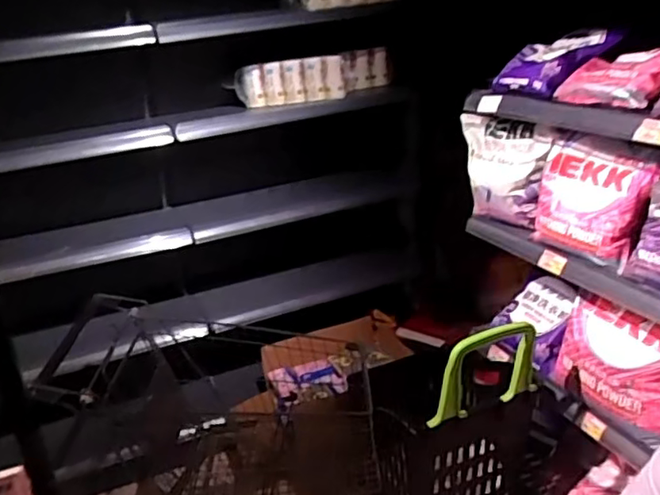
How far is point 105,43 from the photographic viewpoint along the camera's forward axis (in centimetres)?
165.2

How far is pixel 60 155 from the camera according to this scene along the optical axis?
5.534ft

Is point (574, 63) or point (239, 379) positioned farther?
point (239, 379)

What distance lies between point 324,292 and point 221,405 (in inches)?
22.78

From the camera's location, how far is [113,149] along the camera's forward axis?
1.74 metres

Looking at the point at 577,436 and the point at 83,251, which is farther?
the point at 83,251

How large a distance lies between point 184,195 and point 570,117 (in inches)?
54.70

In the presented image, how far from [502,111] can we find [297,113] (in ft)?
2.32

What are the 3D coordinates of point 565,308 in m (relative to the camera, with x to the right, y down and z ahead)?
(0.617, 0.161, 1.606)

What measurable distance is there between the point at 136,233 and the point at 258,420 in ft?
2.38

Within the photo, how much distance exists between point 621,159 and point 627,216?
0.392ft

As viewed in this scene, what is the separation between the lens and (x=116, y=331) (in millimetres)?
2088

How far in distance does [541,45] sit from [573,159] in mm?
303

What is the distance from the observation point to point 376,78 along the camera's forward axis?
2133 mm

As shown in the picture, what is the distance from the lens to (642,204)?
127.2 cm

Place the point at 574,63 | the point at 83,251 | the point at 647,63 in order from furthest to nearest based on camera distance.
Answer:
the point at 83,251
the point at 574,63
the point at 647,63

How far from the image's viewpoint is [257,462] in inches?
69.86

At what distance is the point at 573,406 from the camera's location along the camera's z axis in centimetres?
149.4

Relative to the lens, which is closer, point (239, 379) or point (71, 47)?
point (71, 47)

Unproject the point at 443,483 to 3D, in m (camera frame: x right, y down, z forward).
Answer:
(0.291, 0.608, 1.557)

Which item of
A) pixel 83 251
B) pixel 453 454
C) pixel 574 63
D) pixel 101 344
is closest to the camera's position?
pixel 574 63

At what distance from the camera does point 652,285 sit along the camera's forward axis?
47.81 inches

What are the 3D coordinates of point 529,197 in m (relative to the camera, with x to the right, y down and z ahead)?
(0.491, -0.123, 1.506)
